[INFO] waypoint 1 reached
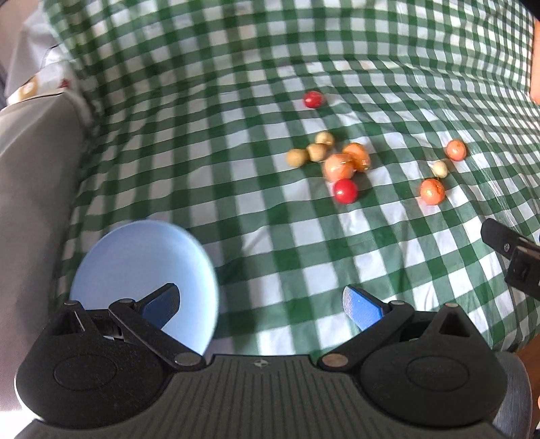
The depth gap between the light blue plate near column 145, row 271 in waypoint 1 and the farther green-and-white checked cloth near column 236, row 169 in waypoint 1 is 2.6 inches.
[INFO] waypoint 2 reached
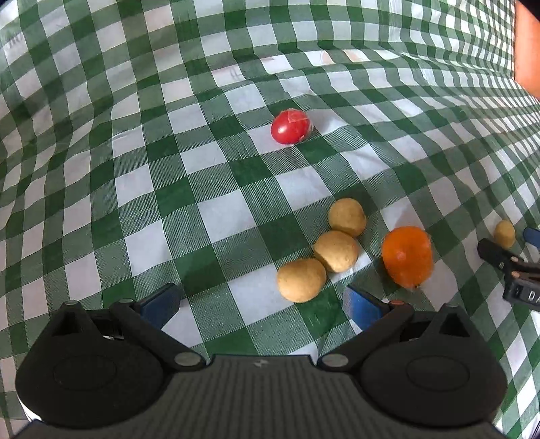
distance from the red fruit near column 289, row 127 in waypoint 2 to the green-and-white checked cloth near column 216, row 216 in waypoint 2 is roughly 3.5 inches
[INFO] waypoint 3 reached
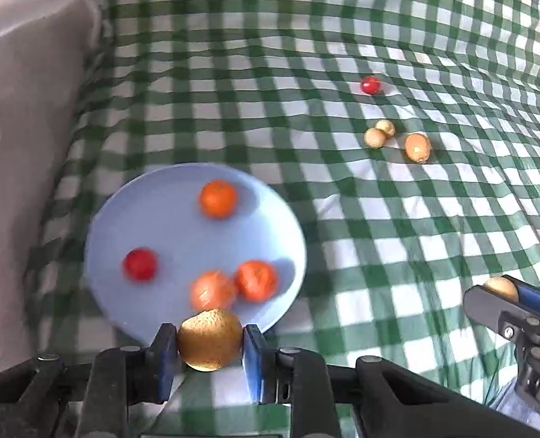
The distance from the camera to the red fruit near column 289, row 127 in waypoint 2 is 7.3 inches.
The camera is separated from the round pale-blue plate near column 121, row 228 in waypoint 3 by 13.0 inches.
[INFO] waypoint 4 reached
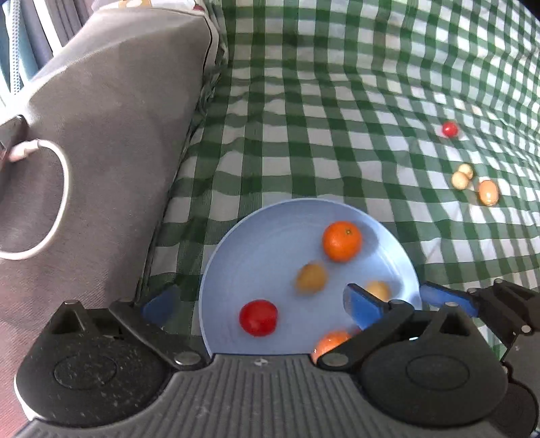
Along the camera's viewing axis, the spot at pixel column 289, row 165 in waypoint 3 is 17.2 inches out.
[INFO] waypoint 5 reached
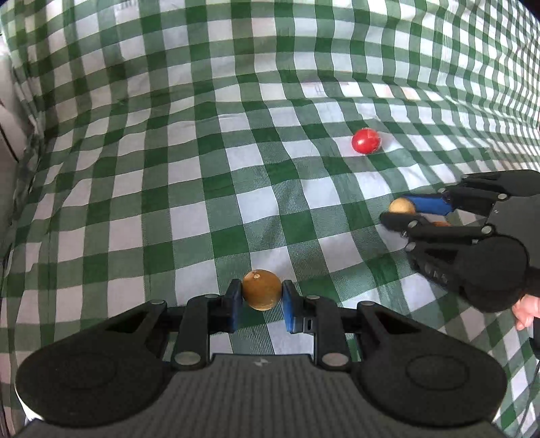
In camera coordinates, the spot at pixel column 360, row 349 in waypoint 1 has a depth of 2.5 inches.
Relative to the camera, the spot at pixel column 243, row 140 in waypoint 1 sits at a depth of 14.1 inches.
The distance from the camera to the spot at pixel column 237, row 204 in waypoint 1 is 12.2 inches.
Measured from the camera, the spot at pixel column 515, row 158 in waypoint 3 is 21.1 inches away.
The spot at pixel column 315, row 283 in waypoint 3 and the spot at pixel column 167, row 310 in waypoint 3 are 5.5 inches apart.
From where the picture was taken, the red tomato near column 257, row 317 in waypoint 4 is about 7.3 inches away.
